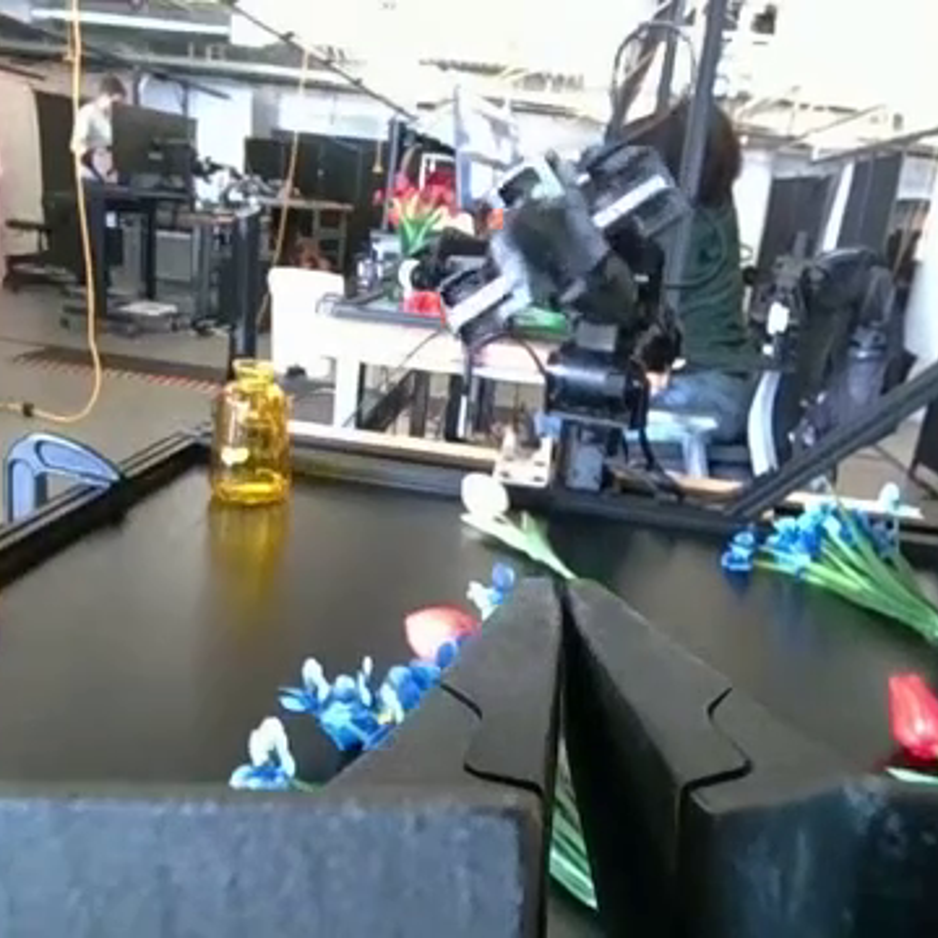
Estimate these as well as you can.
Operator: Before approaching the red tulip at x=426, y=624, how far must I move horizontally and vertically to be lined up?
a: left 1.8 in / down 7.2 in
b: left 1.8 in / up 7.2 in
c: right 1.8 in / down 7.2 in
d: right 1.8 in / up 7.2 in
Robot: a
